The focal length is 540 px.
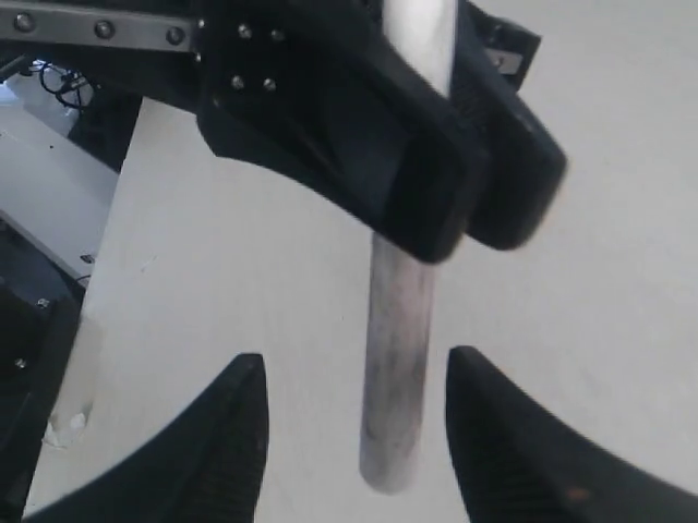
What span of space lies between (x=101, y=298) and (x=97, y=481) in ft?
1.60

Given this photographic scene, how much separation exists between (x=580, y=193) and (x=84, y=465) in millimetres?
387

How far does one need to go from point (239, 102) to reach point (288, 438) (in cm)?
25.3

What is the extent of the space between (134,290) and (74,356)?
7.4 cm

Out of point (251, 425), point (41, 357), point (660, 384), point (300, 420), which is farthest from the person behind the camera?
point (41, 357)

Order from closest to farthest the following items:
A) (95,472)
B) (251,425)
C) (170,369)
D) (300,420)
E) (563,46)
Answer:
(251,425) < (300,420) < (95,472) < (170,369) < (563,46)

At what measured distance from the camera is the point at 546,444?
7.8 centimetres

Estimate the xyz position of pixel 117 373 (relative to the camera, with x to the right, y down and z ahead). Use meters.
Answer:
(-0.182, 0.105, 0.429)

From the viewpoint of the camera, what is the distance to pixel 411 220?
3.92 inches

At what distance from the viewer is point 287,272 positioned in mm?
430

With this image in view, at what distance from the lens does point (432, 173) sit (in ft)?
0.31

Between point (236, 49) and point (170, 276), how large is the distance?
1.345 feet

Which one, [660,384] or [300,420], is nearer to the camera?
[660,384]

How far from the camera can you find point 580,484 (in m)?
0.07

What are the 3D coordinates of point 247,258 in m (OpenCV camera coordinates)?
(-0.087, 0.015, 0.466)

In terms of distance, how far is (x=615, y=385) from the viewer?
0.27 m

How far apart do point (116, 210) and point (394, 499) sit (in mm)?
495

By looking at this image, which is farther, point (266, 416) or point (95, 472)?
point (95, 472)

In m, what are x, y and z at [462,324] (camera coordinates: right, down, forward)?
(0.071, 0.051, 0.328)

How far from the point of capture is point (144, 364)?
1.384 feet

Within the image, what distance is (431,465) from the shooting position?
0.909ft

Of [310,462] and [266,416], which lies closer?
[266,416]

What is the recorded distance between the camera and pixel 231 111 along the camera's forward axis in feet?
0.39
